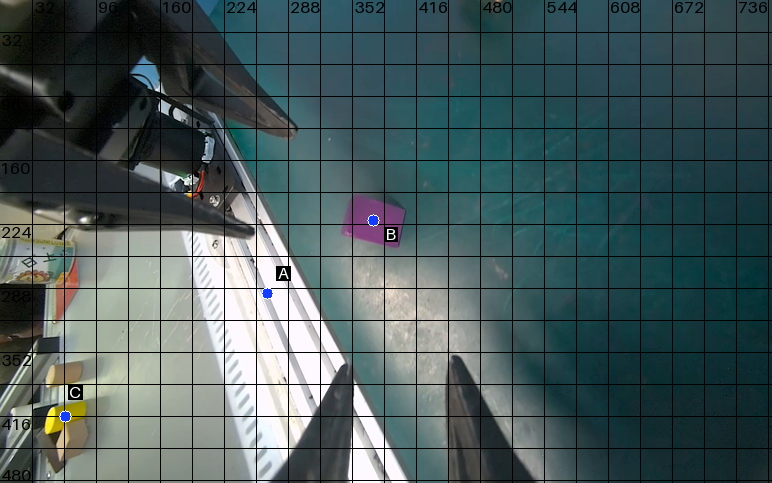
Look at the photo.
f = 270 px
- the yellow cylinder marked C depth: 0.377m
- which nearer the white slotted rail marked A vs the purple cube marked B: The purple cube
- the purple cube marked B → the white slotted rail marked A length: 0.145m
